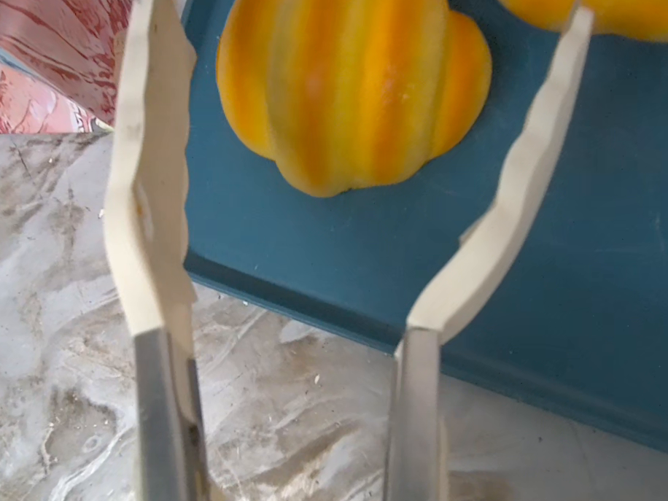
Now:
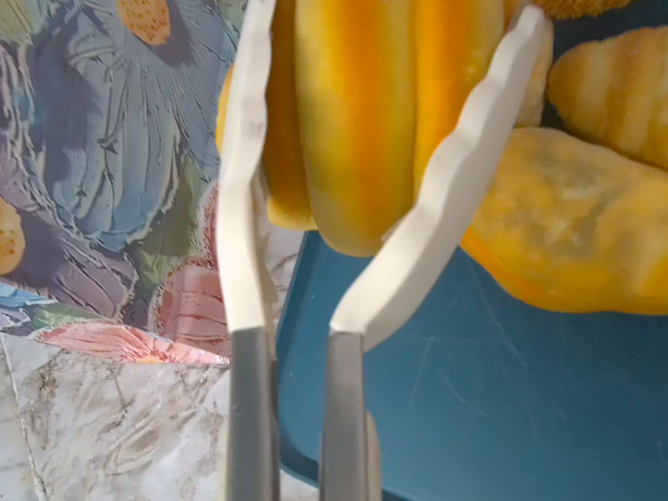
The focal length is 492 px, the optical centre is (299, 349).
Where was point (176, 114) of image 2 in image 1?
out of view
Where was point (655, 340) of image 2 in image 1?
[667, 91]
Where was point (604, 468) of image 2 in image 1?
[589, 253]
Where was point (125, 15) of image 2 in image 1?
out of view
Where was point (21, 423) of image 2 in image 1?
out of view
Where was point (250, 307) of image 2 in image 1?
moved
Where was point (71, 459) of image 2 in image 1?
out of view
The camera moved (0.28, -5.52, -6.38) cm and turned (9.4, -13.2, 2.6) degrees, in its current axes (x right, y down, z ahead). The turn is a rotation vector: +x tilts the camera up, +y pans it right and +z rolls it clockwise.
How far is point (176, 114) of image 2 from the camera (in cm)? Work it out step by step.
Match in image 1: out of view, so can't triangulate
Depth: about 24.8 cm
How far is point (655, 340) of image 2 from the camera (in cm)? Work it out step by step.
Match in image 1: (667, 91)
Lens distortion: small, but non-square pixels can throw off triangulation
Depth: about 20.0 cm
